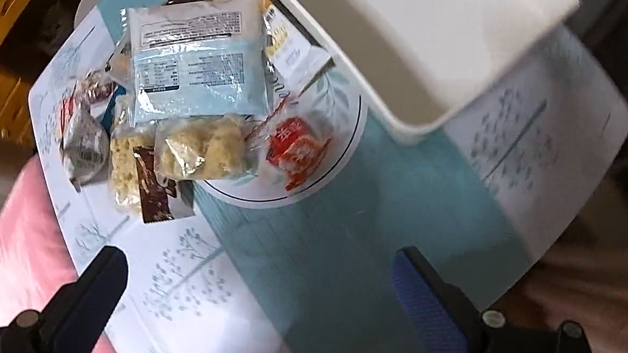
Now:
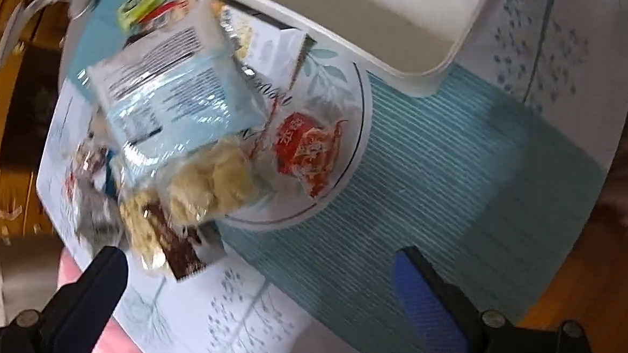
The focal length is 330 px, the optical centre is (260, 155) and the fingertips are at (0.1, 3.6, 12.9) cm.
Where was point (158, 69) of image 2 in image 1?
[195, 36]
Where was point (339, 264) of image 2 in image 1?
[288, 255]
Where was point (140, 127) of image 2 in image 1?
[160, 79]
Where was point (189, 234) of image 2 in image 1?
[168, 185]
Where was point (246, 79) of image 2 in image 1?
[266, 73]
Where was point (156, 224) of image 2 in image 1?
[142, 167]
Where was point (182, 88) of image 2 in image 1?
[210, 60]
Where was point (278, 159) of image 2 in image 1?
[270, 149]
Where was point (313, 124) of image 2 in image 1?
[309, 132]
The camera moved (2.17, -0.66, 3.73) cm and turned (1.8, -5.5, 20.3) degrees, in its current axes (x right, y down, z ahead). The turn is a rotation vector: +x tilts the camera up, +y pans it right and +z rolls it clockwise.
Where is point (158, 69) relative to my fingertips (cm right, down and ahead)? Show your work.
Same point in image 1: (195, 36)
Lens distortion: small
Without the rotation = (195, 36) rotated by (-1.8, 5.5, -20.3) degrees = (193, 73)
Shift in x = 193 - 158 = 35 px
Pixels from centre = 193 - 260 = -67 px
Depth = (focal length * move right - pixels from centre * move ahead) / shift = (330 * 2.17 - (-67) * 3.73) / 35 = (716.1 - (-249.91)) / 35 = 966.01 / 35 = 27.6 cm
Right of the camera ~ -9.1 cm
Down from the camera ~ -7.7 cm
From the fingertips = (right, down, depth) - fingertips = (-9.1, -7.7, 27.6) - (0.1, 3.6, 12.9) = (-9.2, -11.3, 14.7) cm
Is that point where the fingertips would close? no
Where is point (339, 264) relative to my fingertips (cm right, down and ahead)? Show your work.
Same point in image 1: (288, 255)
Lens distortion: too large to triangulate
Depth by eye ~ 24.8 cm
Right of the camera ~ 6.3 cm
Down from the camera ~ 8.7 cm
From the fingertips = (right, down, depth) - fingertips = (6.3, 8.7, 24.8) - (0.1, 3.6, 12.9) = (6.2, 5.1, 11.9) cm
Is that point where the fingertips would close? no
